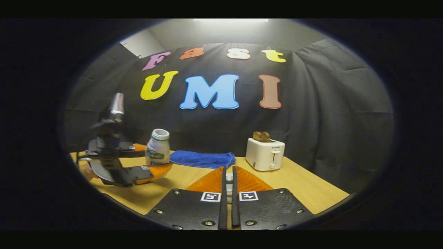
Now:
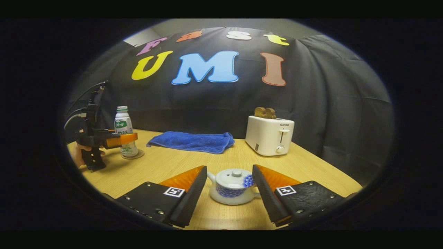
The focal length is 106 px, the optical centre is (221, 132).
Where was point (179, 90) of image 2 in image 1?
[187, 114]
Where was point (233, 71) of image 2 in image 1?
[234, 97]
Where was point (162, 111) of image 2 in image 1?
[172, 131]
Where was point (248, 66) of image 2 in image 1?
[247, 91]
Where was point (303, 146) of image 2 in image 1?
[296, 161]
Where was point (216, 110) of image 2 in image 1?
[220, 133]
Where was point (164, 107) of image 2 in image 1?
[174, 128]
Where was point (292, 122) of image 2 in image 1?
[283, 144]
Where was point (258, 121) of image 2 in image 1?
[255, 144]
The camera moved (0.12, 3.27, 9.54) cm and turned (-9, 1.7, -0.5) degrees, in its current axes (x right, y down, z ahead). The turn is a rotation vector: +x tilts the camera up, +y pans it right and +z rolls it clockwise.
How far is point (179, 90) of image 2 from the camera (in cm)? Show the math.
Same point in image 1: (187, 114)
Lens distortion: too large to triangulate
Depth by eye ≈ 47.1 cm
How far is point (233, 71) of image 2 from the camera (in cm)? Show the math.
Same point in image 1: (234, 97)
Lens distortion: too large to triangulate
Depth by eye ≈ 43.5 cm
